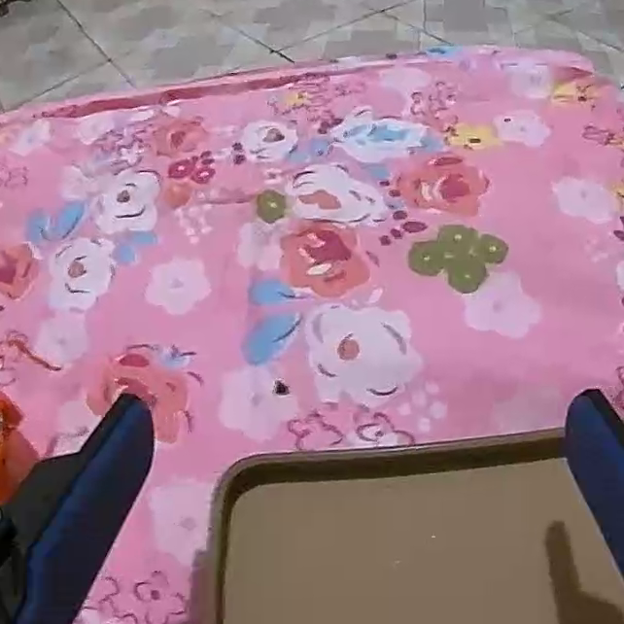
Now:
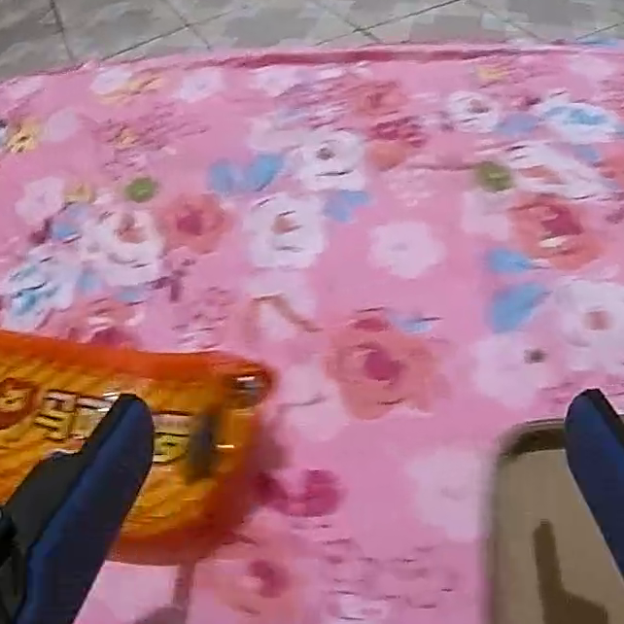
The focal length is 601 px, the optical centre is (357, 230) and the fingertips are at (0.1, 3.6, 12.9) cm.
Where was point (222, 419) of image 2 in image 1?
out of view
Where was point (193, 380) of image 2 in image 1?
out of view
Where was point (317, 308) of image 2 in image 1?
[91, 347]
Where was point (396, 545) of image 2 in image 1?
[135, 568]
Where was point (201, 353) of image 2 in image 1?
out of view
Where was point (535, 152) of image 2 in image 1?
[320, 176]
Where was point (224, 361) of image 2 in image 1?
out of view
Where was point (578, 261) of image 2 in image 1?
[341, 288]
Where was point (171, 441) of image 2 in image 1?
out of view
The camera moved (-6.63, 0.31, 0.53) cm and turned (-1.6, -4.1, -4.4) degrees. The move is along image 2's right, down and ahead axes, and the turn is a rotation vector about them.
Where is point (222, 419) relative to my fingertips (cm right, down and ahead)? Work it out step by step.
Same point in image 1: out of view, so can't triangulate
Depth by eye ≈ 15.0 cm
Right of the camera ≈ -3.6 cm
Down from the camera ≈ 5.0 cm
From the fingertips = (right, down, depth) - fingertips = (-3.6, 5.0, 15.0) - (0.1, 3.6, 12.9) = (-3.7, 1.4, 2.1) cm
Would the fingertips close on that exact spot? no
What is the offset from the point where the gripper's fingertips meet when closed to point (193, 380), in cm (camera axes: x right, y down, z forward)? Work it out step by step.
Same point in image 1: out of view, so can't triangulate
Depth by eye ≈ 16.0 cm
Right of the camera ≈ -4.6 cm
Down from the camera ≈ 4.2 cm
From the fingertips = (right, down, depth) - fingertips = (-4.6, 4.2, 16.0) - (0.1, 3.6, 12.9) = (-4.7, 0.6, 3.1) cm
Would the fingertips close on that exact spot? no
